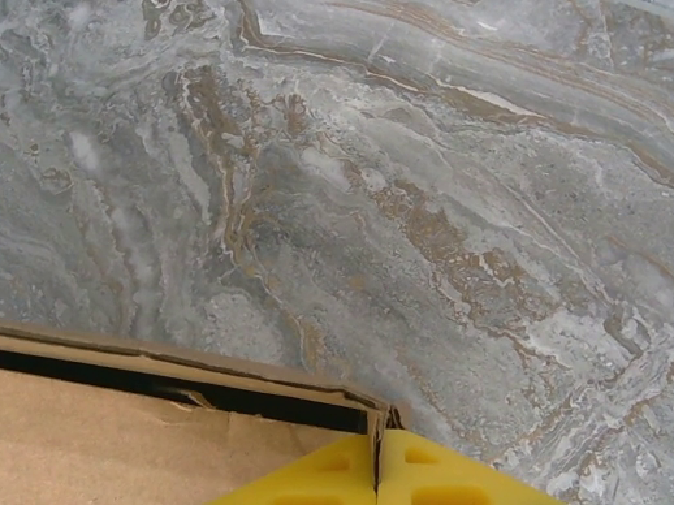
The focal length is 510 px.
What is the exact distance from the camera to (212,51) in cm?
35.4

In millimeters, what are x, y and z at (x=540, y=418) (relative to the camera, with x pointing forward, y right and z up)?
(255, 106, -86)

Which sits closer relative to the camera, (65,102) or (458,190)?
(458,190)

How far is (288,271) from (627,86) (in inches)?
9.57

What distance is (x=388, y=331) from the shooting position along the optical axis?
0.279 meters

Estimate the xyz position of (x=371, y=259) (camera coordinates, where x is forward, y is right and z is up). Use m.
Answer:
(0.293, 0.020, -0.004)

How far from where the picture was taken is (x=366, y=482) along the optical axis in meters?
0.072

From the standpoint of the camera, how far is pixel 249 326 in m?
0.288

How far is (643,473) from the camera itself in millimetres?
241

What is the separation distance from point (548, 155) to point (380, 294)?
13.4cm

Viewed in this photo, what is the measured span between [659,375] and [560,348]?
53mm

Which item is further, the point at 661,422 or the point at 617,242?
the point at 617,242

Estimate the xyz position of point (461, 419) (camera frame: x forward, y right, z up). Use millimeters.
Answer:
(259, 65, -87)

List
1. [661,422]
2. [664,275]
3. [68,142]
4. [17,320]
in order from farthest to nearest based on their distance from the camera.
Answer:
[68,142] → [17,320] → [664,275] → [661,422]

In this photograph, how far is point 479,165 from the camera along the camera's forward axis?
0.305 meters

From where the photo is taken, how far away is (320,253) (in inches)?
11.73

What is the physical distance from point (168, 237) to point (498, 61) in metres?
0.237

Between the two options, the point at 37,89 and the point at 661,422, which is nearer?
the point at 661,422

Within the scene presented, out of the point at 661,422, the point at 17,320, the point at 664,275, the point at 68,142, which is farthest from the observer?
the point at 68,142

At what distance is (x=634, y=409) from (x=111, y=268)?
302 mm

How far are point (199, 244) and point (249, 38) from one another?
0.492 feet

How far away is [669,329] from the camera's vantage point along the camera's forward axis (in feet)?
0.859

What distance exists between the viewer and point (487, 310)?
10.88 inches
